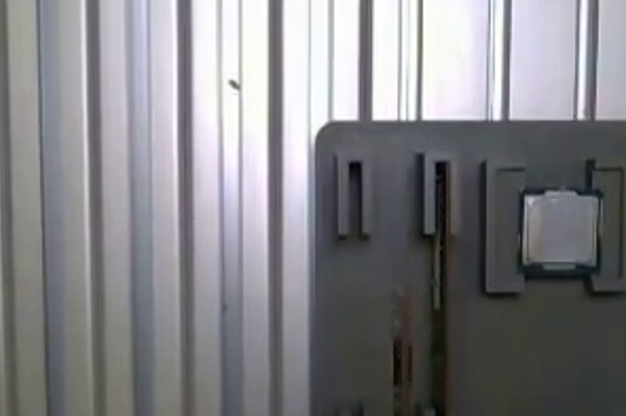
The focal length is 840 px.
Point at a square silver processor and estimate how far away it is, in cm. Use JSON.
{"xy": [561, 220], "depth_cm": 35.6}
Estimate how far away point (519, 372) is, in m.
0.373
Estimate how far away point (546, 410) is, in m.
0.375
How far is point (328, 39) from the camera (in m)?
0.366
